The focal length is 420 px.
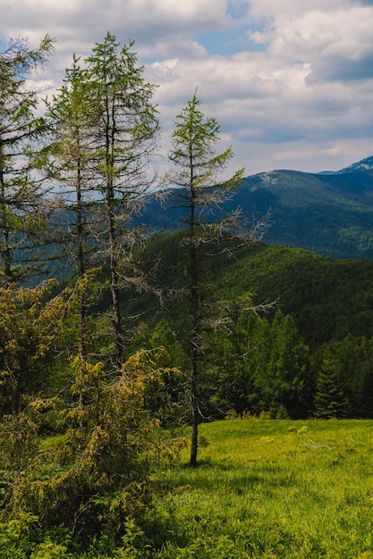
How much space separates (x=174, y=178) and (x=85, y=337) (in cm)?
940

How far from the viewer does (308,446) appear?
2259 centimetres

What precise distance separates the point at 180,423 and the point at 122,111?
11.0 metres

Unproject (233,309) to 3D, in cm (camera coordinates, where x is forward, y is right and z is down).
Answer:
(1714, 189, 122)

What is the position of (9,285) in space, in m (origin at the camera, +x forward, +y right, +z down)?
(8.86, -3.73, 0.12)

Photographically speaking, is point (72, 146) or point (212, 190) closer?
point (72, 146)

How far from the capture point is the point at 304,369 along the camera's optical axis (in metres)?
60.6

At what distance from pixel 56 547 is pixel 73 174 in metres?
11.6

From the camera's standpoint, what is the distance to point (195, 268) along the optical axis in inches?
722

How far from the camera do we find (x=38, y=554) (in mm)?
6004

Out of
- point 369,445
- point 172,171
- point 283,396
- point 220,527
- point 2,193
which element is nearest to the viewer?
point 220,527

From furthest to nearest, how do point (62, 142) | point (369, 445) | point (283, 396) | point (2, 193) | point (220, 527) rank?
point (283, 396), point (369, 445), point (62, 142), point (2, 193), point (220, 527)

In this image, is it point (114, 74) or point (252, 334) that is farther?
point (252, 334)

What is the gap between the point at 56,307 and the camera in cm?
845

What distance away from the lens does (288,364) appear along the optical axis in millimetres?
61219

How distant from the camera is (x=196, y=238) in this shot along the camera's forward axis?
56.5 feet

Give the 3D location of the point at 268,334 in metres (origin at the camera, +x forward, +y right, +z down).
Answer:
(63.41, 12.40, 8.29)

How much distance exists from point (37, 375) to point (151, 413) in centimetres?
243

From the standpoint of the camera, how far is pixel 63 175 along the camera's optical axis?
14.1 metres

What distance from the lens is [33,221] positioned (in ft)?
35.1

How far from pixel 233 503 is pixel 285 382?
51466 millimetres

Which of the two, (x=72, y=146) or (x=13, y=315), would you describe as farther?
(x=72, y=146)

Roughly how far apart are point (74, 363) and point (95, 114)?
10283 millimetres
